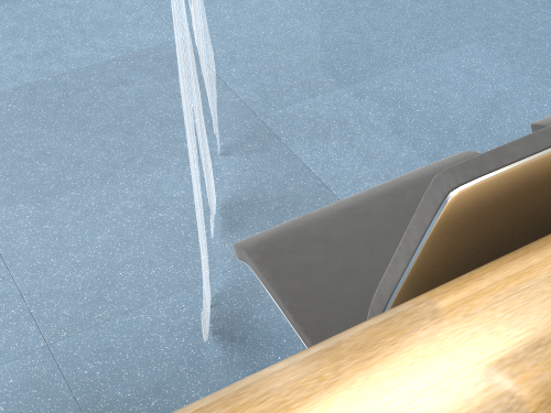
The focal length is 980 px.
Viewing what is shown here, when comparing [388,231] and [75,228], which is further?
[75,228]

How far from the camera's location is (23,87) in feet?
9.15

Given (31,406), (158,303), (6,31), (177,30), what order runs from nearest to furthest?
(177,30) → (31,406) → (158,303) → (6,31)

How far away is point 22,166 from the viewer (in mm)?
2505

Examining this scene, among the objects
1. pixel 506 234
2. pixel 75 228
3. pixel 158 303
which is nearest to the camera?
pixel 506 234

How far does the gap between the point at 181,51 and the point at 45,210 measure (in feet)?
2.47

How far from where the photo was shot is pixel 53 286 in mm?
2167

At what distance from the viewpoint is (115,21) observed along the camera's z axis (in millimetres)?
3059

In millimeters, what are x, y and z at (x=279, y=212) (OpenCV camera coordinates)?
(10, 13, 2314)

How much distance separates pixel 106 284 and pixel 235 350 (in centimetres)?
35

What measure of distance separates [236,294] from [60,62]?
1118mm

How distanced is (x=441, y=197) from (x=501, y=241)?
24cm

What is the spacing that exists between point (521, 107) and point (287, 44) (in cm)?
74

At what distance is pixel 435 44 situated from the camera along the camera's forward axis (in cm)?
287

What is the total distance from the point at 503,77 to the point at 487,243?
5.44 feet

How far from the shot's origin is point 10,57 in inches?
115

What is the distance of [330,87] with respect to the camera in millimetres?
2716

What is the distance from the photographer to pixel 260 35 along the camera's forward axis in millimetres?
2953

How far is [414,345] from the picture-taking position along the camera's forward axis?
3.04ft

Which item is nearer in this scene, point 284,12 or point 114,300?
point 114,300

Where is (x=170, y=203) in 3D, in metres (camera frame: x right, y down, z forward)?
(-0.25, -0.01, 2.36)

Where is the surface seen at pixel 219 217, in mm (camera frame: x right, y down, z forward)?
(-128, 25, 2310)

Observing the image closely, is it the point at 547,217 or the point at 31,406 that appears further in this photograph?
the point at 31,406
